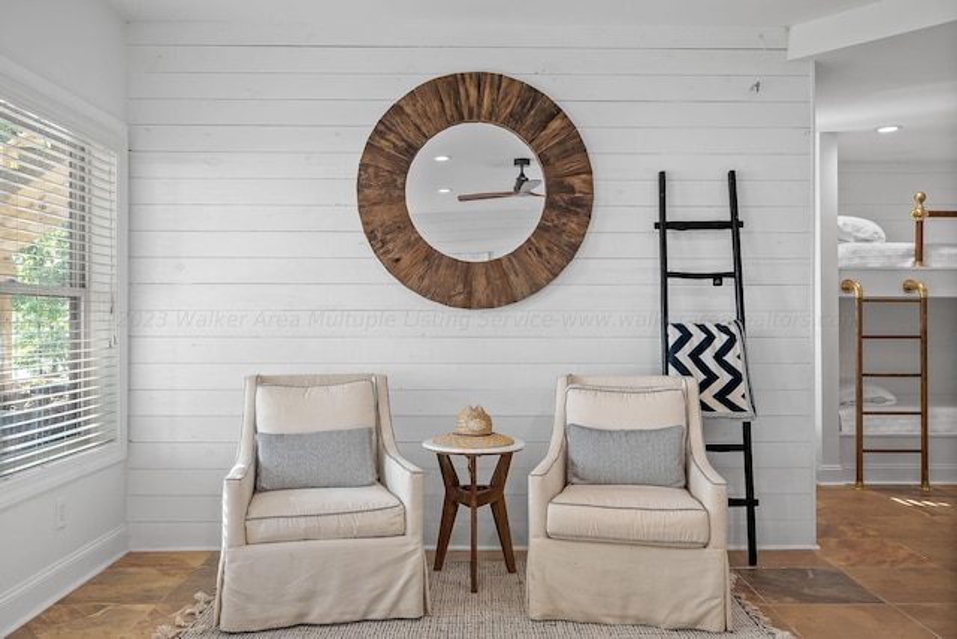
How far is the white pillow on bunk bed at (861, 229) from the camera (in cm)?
596.9
